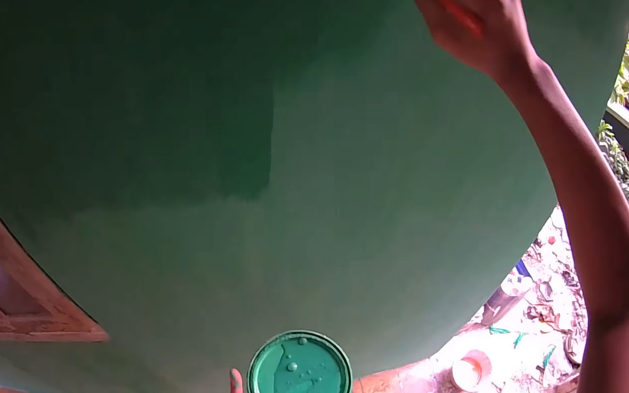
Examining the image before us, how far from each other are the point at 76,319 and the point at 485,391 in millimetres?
1866

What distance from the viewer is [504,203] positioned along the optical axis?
0.585 m

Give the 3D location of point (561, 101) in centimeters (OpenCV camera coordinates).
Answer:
(20.3, -8.5, 18.4)

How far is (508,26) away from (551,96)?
0.212 feet

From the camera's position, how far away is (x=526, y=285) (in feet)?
4.609

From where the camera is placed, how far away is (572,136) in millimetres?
182

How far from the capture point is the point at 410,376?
136.5cm

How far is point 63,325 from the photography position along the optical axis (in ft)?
1.887

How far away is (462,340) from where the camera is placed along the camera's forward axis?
1510mm

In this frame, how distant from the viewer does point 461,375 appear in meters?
1.245

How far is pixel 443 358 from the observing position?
1452 mm

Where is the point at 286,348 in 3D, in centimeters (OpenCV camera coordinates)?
(-4.7, 26.3, 49.0)

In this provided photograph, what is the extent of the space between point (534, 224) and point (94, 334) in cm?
124.9

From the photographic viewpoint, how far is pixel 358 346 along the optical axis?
976mm

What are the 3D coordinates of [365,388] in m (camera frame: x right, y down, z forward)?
(0.273, 0.955, 1.321)
